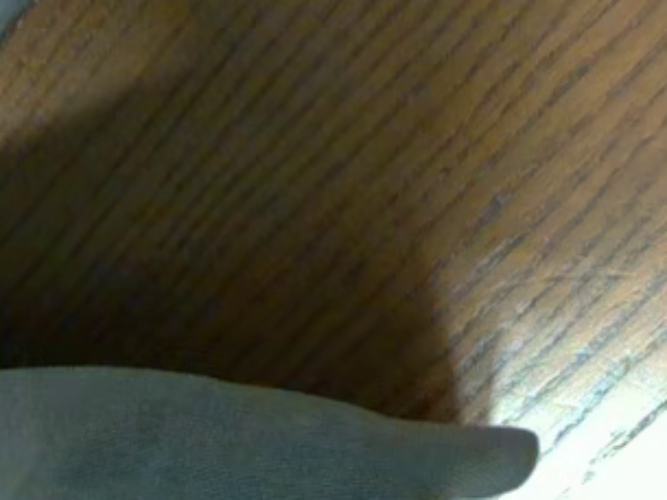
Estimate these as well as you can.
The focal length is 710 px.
Q1. hey which is further back, point (130,326) or point (383,472)
A1. point (130,326)

Q2. Tell me how far into the scene point (539,453) sits, measured from the camera. (in mm) Number only.
A2. 132

Q3. What's the z-distance of point (51,289) from the camera in mm? Number only.
A3. 145

Q4. What is the depth value of point (90,300) in mm? Number only.
A4. 144

Q5. What's the distance from my viewpoint to point (405,326) in mm? Number only.
A5. 133

Q6. Camera-to-point (14,110) range in mm? Number only.
A6. 140

Q7. What's the straight distance from point (14,110) over to point (383,472) in mm? Number only.
A7. 99

